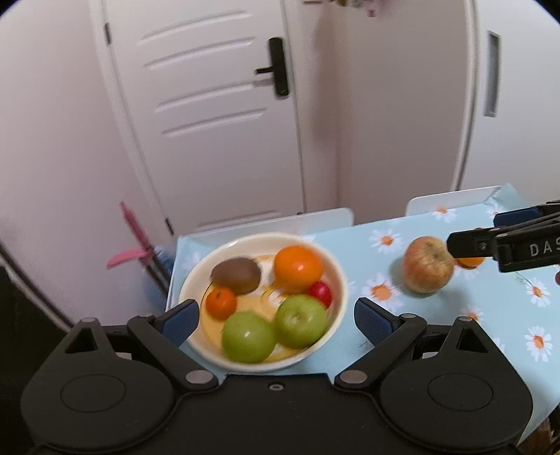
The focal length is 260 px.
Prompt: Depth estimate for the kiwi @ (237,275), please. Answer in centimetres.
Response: The estimated depth of the kiwi @ (237,275) from the camera is 31.8 centimetres.

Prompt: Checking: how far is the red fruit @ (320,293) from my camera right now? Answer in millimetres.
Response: The range from the camera to the red fruit @ (320,293) is 284 millimetres.

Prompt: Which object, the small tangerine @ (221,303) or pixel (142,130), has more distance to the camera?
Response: As for the small tangerine @ (221,303) and pixel (142,130), the farther away is pixel (142,130).

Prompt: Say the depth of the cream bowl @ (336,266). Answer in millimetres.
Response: The distance between the lens and the cream bowl @ (336,266) is 312 millimetres.

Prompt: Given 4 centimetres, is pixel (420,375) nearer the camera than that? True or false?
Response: false

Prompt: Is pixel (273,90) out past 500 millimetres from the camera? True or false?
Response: true

